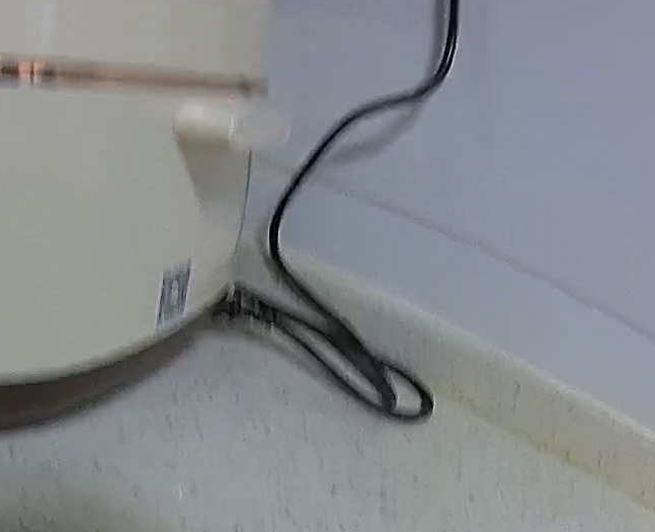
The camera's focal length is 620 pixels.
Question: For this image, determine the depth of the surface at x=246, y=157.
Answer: 31.4cm

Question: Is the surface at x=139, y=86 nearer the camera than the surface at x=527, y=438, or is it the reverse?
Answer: the surface at x=139, y=86

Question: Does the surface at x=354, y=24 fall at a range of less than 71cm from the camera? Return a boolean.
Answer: true

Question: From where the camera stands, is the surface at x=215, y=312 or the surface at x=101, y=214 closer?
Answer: the surface at x=101, y=214

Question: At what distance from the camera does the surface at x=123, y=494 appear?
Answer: 23.0cm

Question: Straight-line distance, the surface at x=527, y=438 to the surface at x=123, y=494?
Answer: 26.7cm

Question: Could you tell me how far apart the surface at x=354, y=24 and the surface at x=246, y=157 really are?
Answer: 15.2cm

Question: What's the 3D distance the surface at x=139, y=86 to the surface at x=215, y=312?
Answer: 17.9cm

